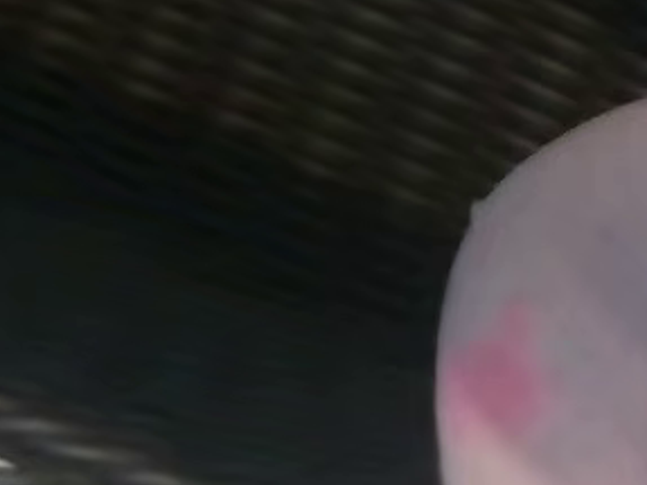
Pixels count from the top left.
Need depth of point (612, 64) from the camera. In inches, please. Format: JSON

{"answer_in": 10.1}

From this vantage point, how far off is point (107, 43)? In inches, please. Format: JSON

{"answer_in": 10.2}

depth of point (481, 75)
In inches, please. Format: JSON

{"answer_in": 10.2}

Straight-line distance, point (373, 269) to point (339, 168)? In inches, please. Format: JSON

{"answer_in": 1.0}

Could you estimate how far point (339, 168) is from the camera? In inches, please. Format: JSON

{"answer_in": 10.3}

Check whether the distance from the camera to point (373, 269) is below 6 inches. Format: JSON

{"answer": false}

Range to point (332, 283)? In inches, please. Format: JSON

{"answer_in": 10.4}

